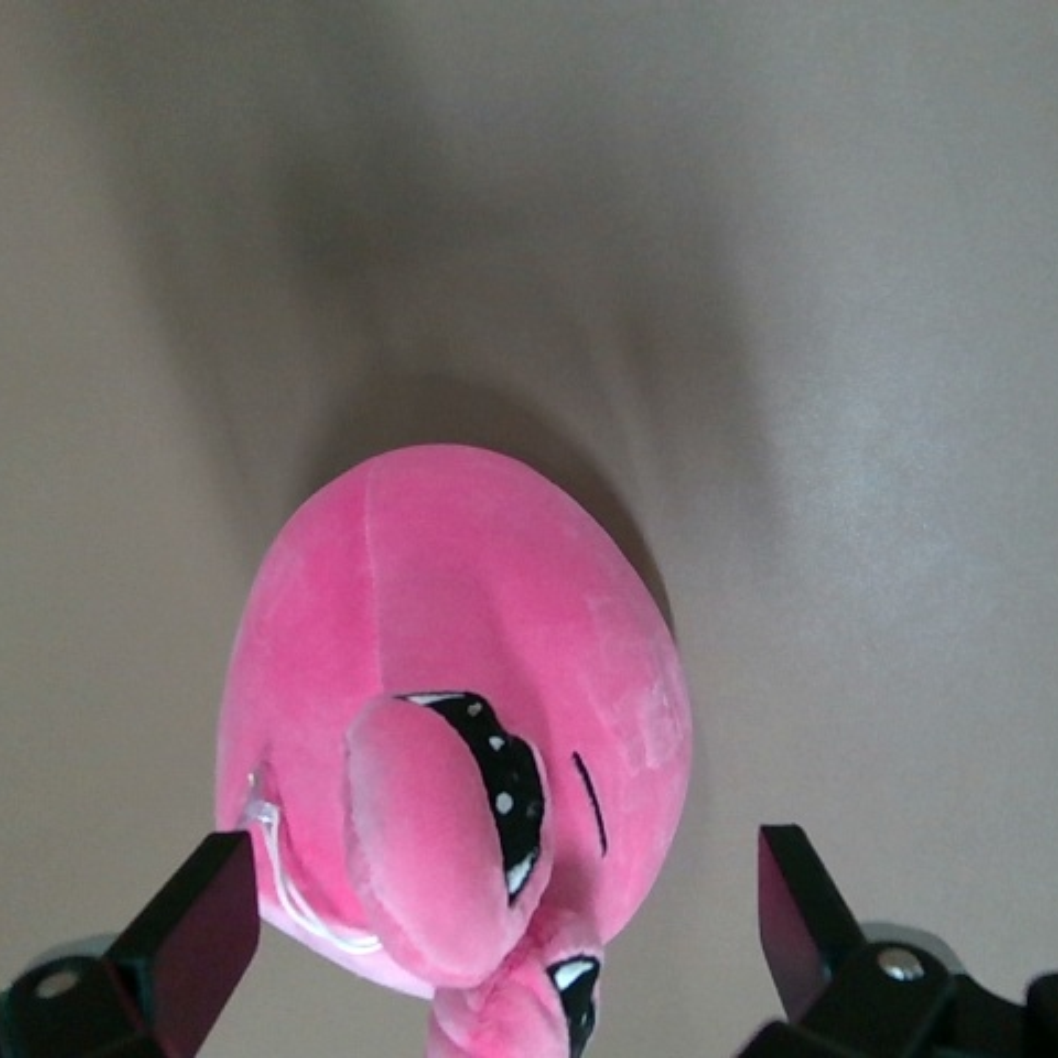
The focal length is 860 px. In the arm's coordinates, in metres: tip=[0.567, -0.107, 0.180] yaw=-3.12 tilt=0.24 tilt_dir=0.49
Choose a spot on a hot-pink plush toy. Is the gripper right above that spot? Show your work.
Hot-pink plush toy: at (455, 748)
Spot straight below the gripper: (538, 779)
Gap right in the image: about -0.015 m
Gap up in the image: about 0.012 m
Image right, in the arm's axes = (cos(yaw), sin(yaw)) = (cos(-3.12), sin(-3.12)) = (-1.000, -0.022)
Image up, in the arm's axes = (-sin(yaw), cos(yaw)) = (0.022, -1.000)
Move = gap right * image right + gap up * image up = -0.015 * (-1.000, -0.022) + 0.012 * (0.022, -1.000) = (0.015, -0.012) m
Goal = tip + move = (0.567, -0.107) + (0.015, -0.012) = (0.582, -0.119) m
Distance to move = sqrt(0.015^2 + (-0.012)^2) = 0.019 m
Lined up (within 0.02 m)? 0.019 < 0.02, so yes
